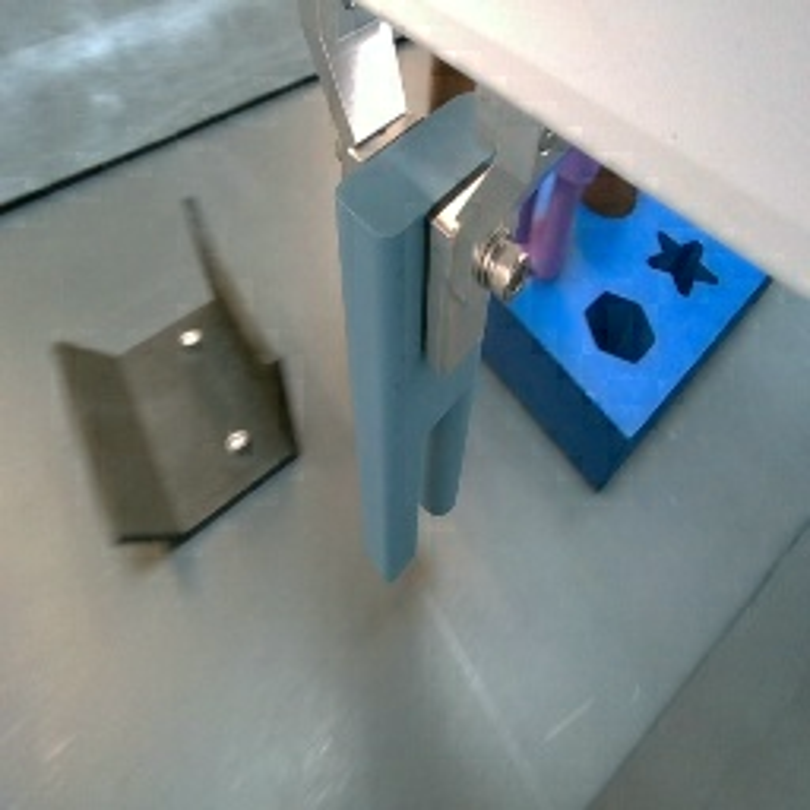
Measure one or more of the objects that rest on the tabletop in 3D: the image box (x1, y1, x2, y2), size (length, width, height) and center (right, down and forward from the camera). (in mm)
1. dark metal bracket: [57, 199, 297, 544]; [118, 104, 59]; [-141, -7, 298] mm

